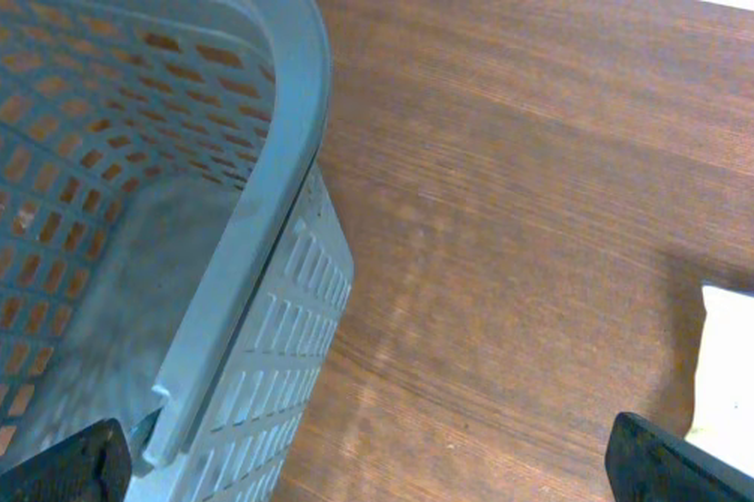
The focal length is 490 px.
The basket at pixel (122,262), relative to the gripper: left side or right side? From what I can see, left.
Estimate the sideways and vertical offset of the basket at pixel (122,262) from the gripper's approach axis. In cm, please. Go 22.7 cm to the left and 11.5 cm down.
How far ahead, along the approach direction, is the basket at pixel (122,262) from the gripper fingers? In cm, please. Approx. 32.7 cm.
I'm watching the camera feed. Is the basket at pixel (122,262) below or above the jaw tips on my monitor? The basket at pixel (122,262) appears above the jaw tips in the photo.
